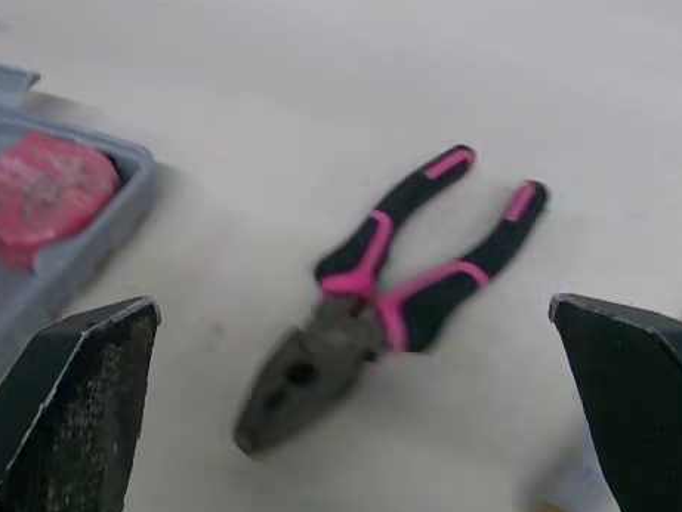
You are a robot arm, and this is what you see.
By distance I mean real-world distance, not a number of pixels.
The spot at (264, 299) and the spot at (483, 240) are 3.4 inches apart.
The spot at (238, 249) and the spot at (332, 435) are 3.3 inches apart.
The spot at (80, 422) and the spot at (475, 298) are 6.6 inches apart.
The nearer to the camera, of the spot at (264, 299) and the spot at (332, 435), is the spot at (332, 435).
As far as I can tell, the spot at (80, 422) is 2.6 inches from the camera.
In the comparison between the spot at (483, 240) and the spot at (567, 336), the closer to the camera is the spot at (567, 336).
